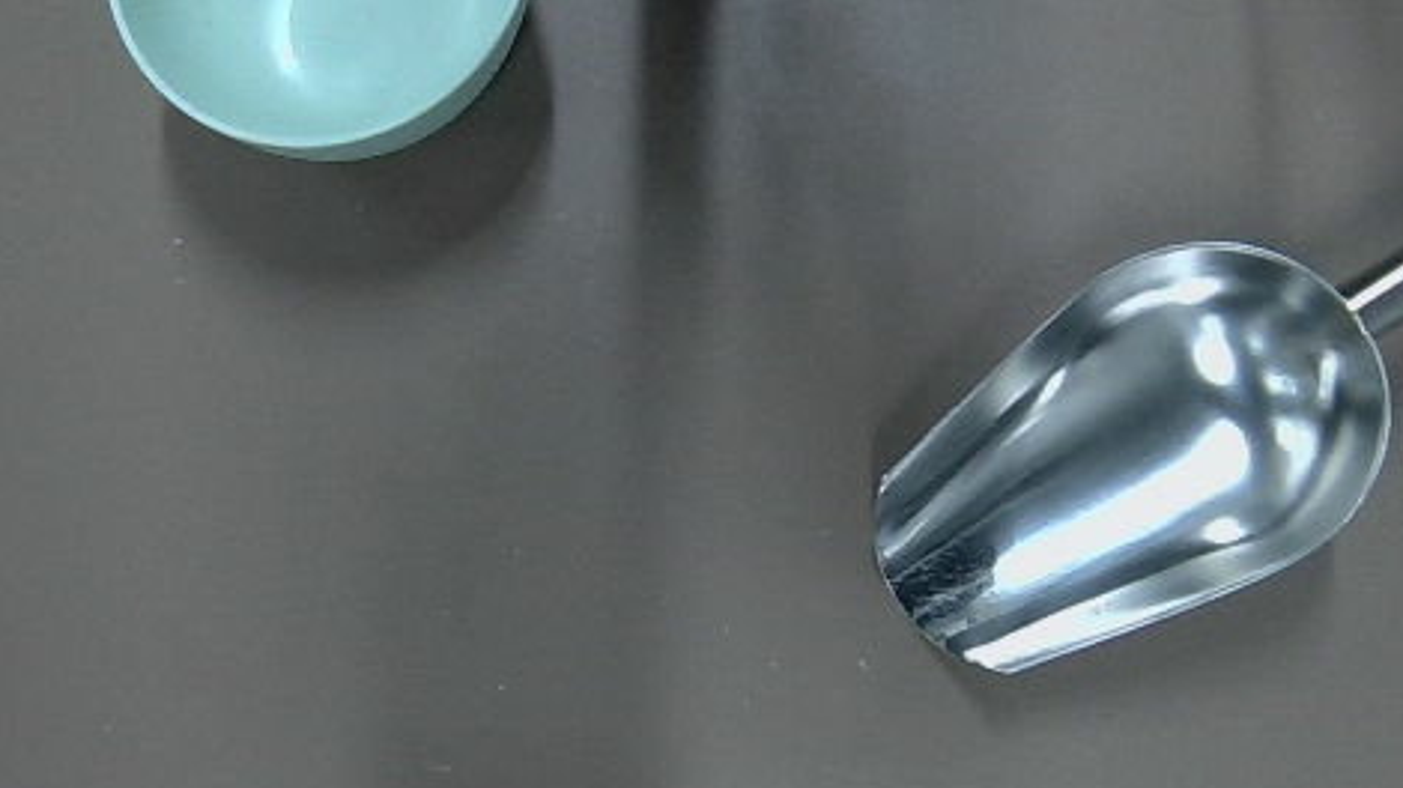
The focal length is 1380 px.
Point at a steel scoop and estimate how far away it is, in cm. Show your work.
Location: (1177, 440)
Endpoints: (1180, 246), (1306, 552)
Apparent size = √((1306 − 1180)² + (552 − 246)²) = 331 px
Physical size ≈ 9.6 cm
Depth = focal length × physical size ÷ apparent size = 1380 × 9.6 ÷ 331 = 40.0 cm
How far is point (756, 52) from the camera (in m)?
0.458
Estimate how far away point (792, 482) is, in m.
0.442
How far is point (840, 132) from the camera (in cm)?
45.3
